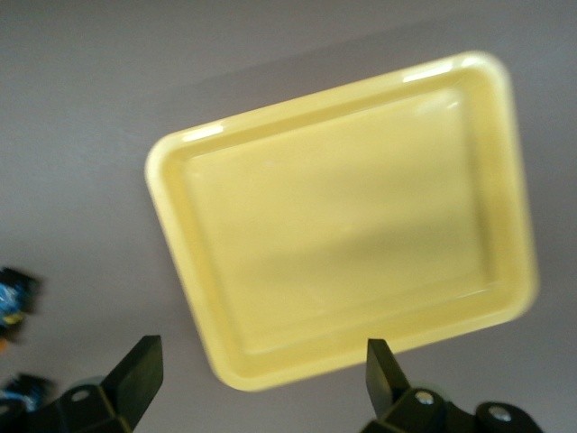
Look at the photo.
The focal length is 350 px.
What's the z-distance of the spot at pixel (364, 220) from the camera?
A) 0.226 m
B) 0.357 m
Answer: B)
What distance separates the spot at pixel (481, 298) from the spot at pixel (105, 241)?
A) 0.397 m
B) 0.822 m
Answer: A)
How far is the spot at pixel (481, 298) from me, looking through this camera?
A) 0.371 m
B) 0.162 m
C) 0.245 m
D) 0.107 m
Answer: A)
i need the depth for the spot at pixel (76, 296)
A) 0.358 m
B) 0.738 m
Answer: A)
